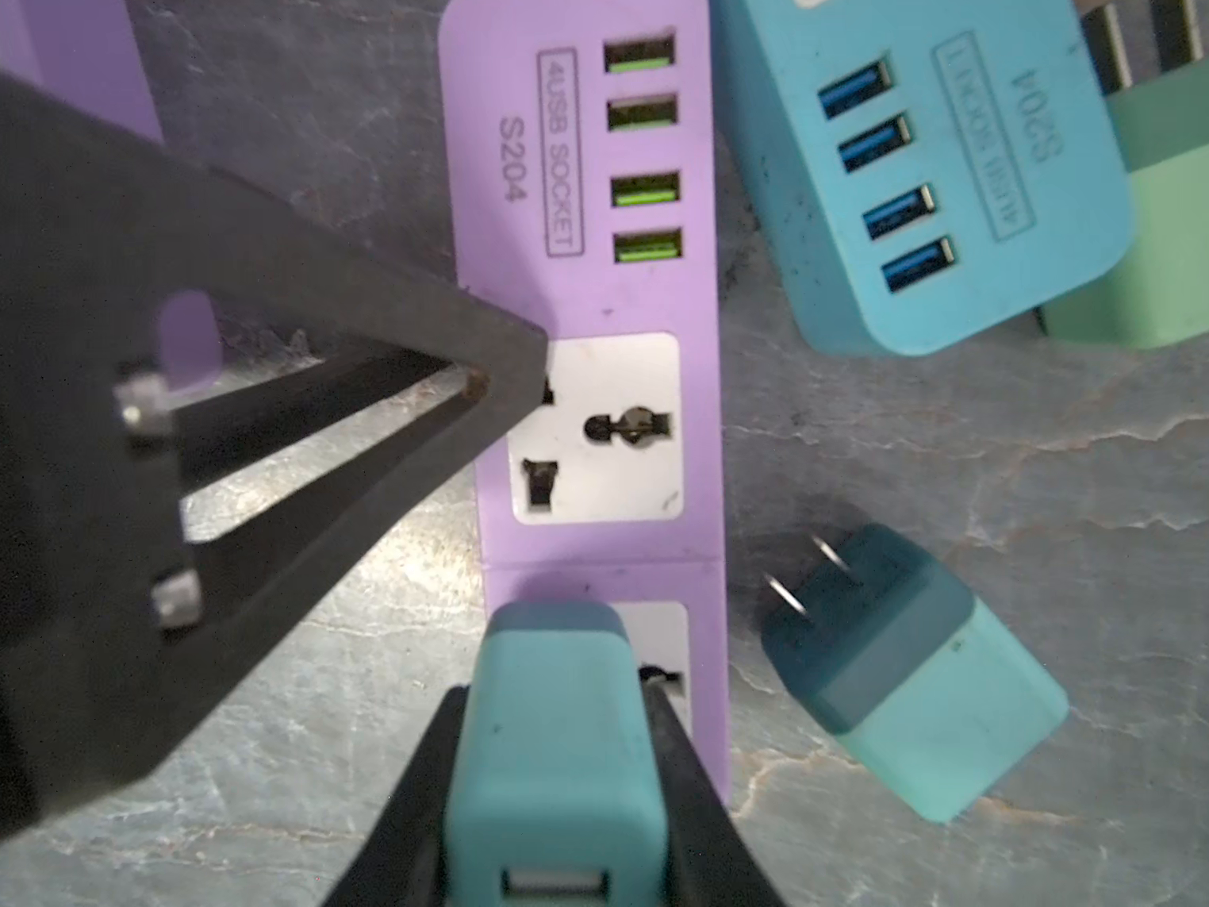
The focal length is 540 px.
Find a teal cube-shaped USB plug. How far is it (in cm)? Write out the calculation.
Location: (899, 660)
Edges: (840, 744), (982, 602)
Size in the image = √((982 - 840)² + (744 - 602)²) = 201 px
Real size ≈ 3.9 cm
Distance = focal length × real size / size in the image = 540 × 3.9 / 201 = 10.5 cm
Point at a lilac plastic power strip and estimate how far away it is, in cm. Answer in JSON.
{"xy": [544, 224], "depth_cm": 9.9}
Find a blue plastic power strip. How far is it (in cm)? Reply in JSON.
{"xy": [915, 115], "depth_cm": 9.3}
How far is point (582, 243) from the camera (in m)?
0.10
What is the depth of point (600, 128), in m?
0.10
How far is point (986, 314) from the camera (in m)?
0.10
